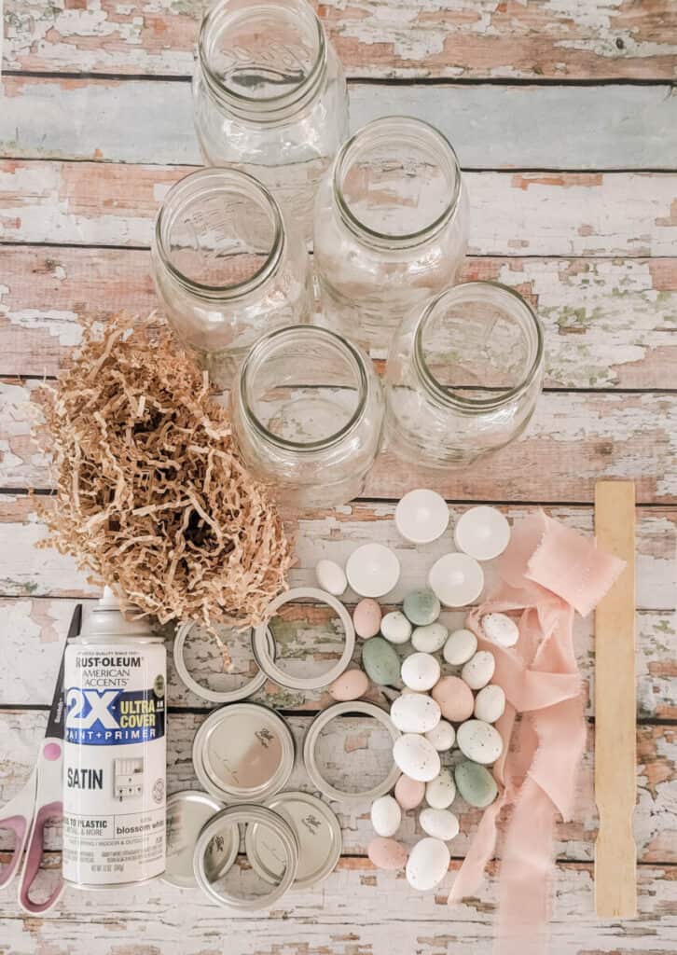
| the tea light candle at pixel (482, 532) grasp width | 3.8 centimeters. |
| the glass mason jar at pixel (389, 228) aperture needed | 9.1 centimeters. |
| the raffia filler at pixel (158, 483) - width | 13.2 centimeters. |
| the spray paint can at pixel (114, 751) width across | 6.5 centimeters. |
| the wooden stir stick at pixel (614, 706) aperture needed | 2.7 centimeters. |
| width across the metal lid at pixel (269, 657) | 7.1 centimeters. |
